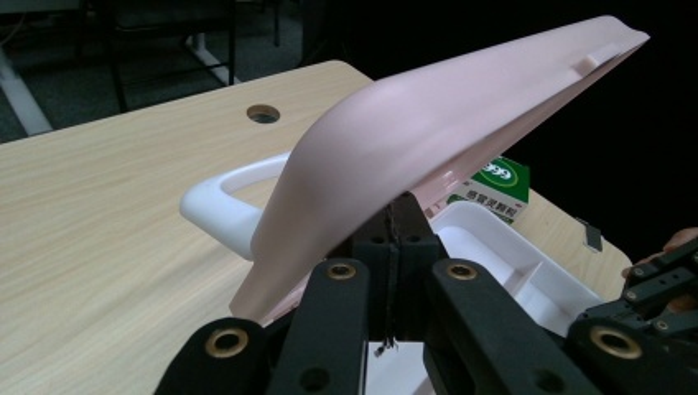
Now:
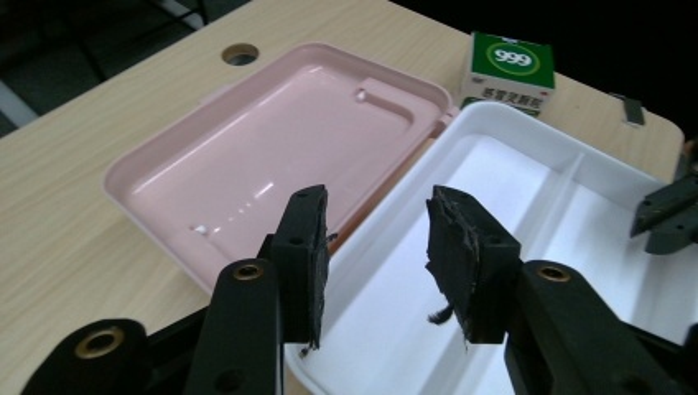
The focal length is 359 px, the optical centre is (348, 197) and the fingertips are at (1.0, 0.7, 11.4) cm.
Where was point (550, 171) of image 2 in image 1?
[514, 272]
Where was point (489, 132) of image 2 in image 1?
[469, 228]
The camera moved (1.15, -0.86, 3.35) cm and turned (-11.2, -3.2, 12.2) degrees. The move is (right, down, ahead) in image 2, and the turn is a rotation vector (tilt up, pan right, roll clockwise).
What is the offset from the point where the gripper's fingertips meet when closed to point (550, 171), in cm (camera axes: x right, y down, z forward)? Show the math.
Match in image 1: (514, 272)
Lens distortion: small
Without the rotation = (514, 272) rotated by (11.2, 3.2, -12.2) degrees = (542, 163)
Shift in x = 542 - 550 = -8 px, too small to triangulate
Depth by eye ~ 24.8 cm
Right of the camera = (x - centre x) * depth / focal length = (550 - 348) * 24.8 / 359 = 14.0 cm
Down from the camera = (y - centre y) * depth / focal length = (171 - 197) * 24.8 / 359 = -1.8 cm
From the fingertips = (right, down, depth) - fingertips = (14.0, -1.8, 24.8) - (1.0, 0.7, 11.4) = (13.0, -2.5, 13.4) cm
Between the fingers? no
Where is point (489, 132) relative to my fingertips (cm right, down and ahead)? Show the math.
Match in image 1: (469, 228)
Lens distortion: small
Without the rotation = (469, 228) rotated by (11.2, 3.2, -12.2) degrees = (489, 129)
Shift in y = 129 - 132 = -3 px, too small to triangulate
Depth by eye ~ 26.1 cm
Right of the camera = (x - centre x) * depth / focal length = (489 - 348) * 26.1 / 359 = 10.3 cm
Down from the camera = (y - centre y) * depth / focal length = (132 - 197) * 26.1 / 359 = -4.7 cm
From the fingertips = (right, down, depth) - fingertips = (10.3, -4.7, 26.1) - (1.0, 0.7, 11.4) = (9.3, -5.4, 14.7) cm
Between the fingers? no
